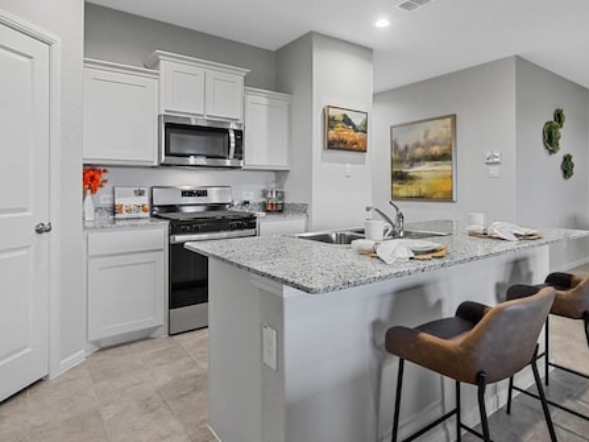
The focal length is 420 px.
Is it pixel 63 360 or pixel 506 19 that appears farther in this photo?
pixel 506 19

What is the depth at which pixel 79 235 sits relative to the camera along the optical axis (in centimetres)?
289

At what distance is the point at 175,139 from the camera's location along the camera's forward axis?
363 cm

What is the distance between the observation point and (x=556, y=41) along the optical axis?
161 inches

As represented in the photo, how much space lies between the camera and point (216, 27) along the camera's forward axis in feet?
13.0

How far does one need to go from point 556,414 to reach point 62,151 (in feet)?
10.6

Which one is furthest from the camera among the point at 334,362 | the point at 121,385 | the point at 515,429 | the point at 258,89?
the point at 258,89

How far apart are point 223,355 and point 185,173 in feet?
8.31

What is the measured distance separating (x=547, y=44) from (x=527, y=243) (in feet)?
10.9

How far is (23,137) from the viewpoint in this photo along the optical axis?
2462mm

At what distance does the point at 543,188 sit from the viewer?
504 centimetres

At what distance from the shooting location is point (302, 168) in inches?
165

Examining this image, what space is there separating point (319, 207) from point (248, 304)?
8.43 feet

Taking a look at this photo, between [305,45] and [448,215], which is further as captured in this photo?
[448,215]

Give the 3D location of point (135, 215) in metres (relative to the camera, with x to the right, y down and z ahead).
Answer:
(-1.37, -0.04, 3.70)

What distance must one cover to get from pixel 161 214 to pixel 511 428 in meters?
3.06

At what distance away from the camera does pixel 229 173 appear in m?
4.30

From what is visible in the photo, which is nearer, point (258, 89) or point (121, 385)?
point (121, 385)

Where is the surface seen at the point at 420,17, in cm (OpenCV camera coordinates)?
(112, -179, 362)

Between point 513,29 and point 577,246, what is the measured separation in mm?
3528

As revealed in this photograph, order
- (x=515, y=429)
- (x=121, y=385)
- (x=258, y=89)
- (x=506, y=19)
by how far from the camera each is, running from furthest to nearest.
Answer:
(x=258, y=89)
(x=506, y=19)
(x=121, y=385)
(x=515, y=429)

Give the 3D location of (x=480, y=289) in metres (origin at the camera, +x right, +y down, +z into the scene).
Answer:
(0.97, 0.36, 2.09)

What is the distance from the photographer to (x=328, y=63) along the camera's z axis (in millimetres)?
4094
